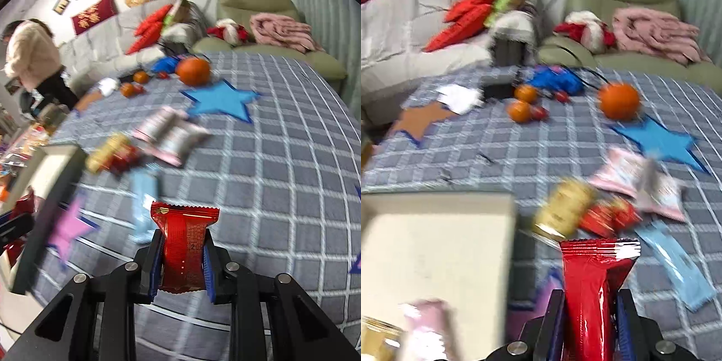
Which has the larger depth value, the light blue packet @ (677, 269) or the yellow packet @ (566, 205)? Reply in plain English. The yellow packet, it's more distant.
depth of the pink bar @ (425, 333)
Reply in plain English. Close to 168 millimetres.
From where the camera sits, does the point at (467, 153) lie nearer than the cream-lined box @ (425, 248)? nope
